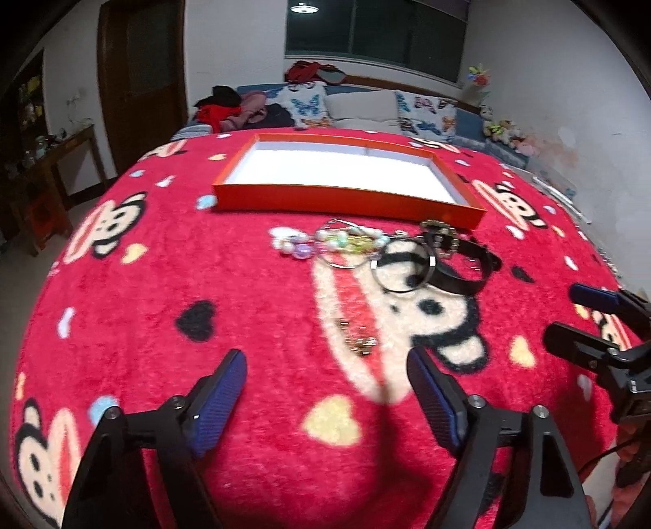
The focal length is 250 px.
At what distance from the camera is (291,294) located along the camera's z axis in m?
0.177

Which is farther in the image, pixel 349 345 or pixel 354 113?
pixel 354 113

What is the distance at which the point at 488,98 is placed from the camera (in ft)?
5.340

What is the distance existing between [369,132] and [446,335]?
1.687ft

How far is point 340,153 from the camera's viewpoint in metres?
0.367

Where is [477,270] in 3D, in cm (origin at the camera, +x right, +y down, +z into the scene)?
(14.7, -1.2, 21.2)

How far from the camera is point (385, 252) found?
0.707 feet

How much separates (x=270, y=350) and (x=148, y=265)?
14.4 cm

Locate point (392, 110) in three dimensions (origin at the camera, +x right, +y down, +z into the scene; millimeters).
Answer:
(504, -1316, 1528)

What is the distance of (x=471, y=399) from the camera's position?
0.067m

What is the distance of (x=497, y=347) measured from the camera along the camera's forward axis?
0.156 m

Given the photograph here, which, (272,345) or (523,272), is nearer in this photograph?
(272,345)

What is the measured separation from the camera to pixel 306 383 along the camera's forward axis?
5.35 inches

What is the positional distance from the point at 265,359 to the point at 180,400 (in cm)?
7.4

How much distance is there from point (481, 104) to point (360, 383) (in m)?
2.975

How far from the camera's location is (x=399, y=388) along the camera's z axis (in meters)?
0.136

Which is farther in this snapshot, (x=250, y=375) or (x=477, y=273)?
(x=477, y=273)

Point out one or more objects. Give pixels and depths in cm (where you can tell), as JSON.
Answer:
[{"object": "small gold chain", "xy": [358, 339]}, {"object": "red cartoon-monkey blanket", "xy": [252, 293], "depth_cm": 17.5}]
